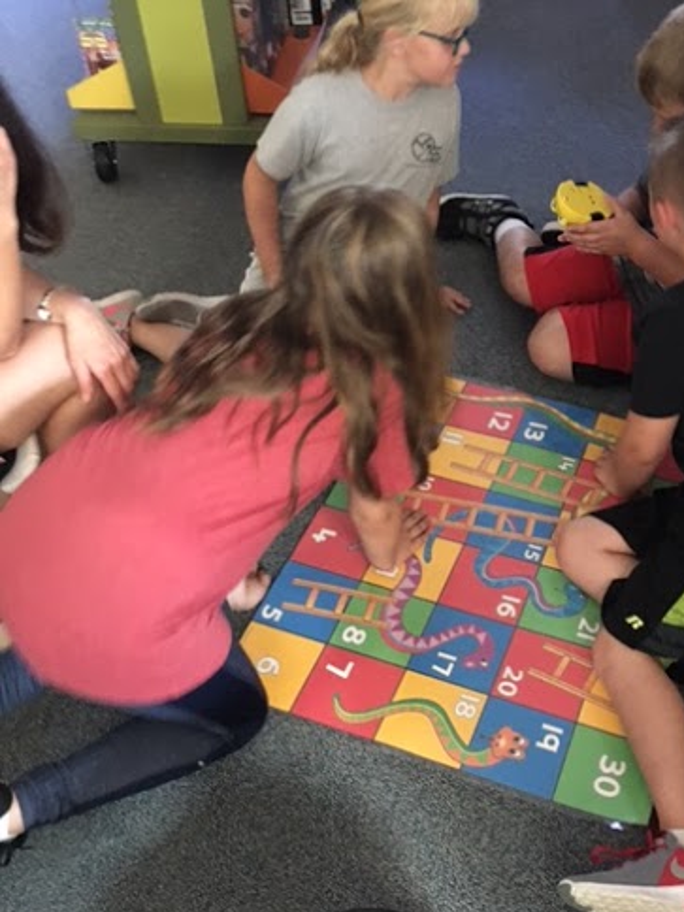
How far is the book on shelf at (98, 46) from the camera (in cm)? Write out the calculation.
Opposite edges: (82, 19), (95, 74)
True size ≈ 12.1 cm
Size in pixels = √((95 − 82)² + (74 − 19)²) = 57 px
Focal length ≈ 1010 px
Depth = focal length × true size ÷ size in pixels = 1010 × 12.1 ÷ 57 = 214.4 cm
